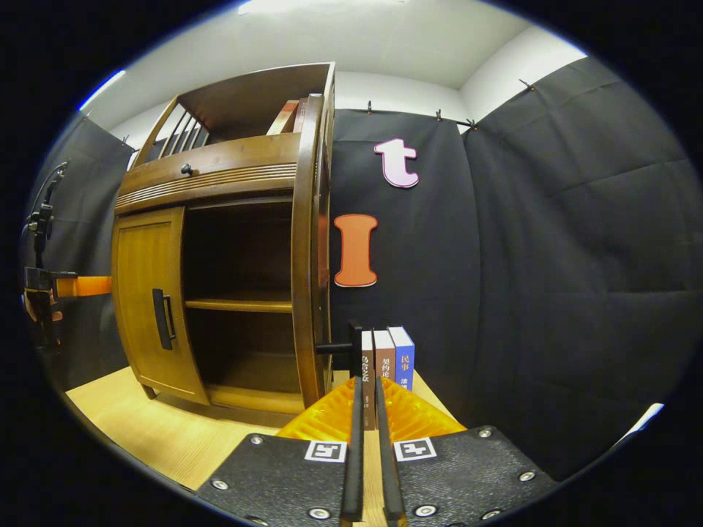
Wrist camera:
> Which of the point at 474,334 and the point at 183,167 is the camera farther from?
The point at 474,334
> Which of the point at 479,345 and the point at 478,107 is the camera farther from?
The point at 478,107
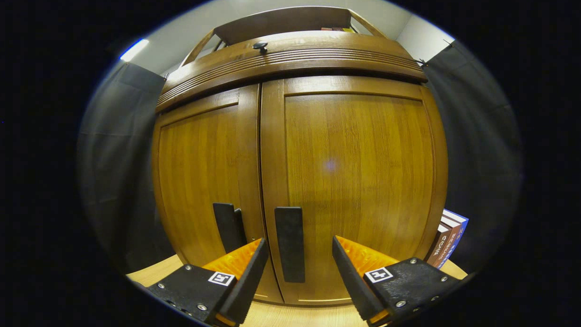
> Which of the point at 382,187 and the point at 234,84 is the camera farther from?
The point at 234,84
> Which of the point at 380,141 and the point at 193,82 is the camera farther from?
The point at 193,82
